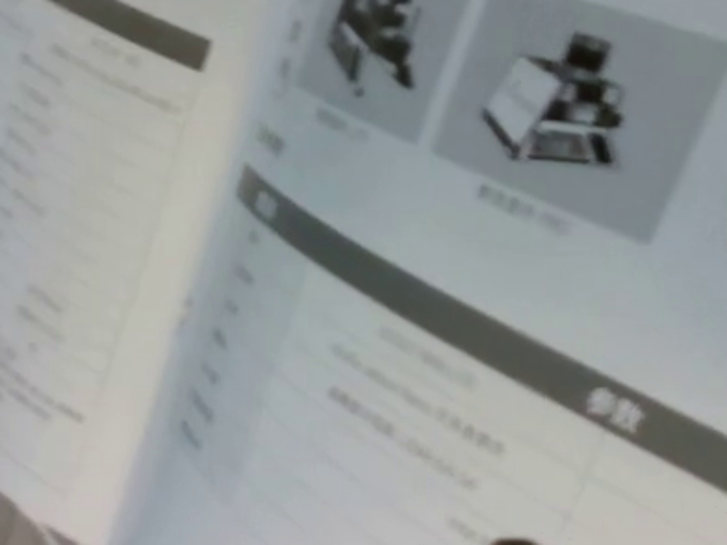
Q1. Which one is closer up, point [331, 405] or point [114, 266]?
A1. point [331, 405]

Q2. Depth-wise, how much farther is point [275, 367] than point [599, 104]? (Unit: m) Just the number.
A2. 0.050

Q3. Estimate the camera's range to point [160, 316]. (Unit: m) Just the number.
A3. 0.272

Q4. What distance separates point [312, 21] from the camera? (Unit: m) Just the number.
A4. 0.233

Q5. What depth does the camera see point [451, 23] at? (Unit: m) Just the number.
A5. 0.203

